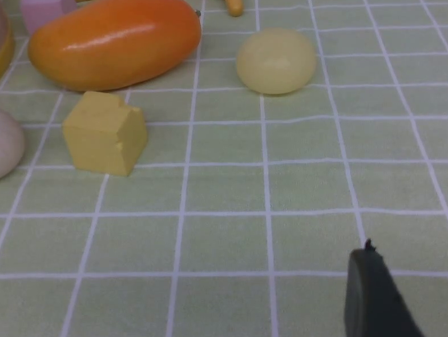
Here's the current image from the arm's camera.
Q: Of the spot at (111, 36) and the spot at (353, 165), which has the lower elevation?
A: The spot at (353, 165).
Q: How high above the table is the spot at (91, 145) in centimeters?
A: 2.2 cm.
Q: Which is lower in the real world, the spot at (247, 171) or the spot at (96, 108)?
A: The spot at (247, 171).
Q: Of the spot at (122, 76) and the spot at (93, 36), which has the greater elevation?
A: The spot at (93, 36).
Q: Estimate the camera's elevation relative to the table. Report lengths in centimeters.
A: 22.1 cm.
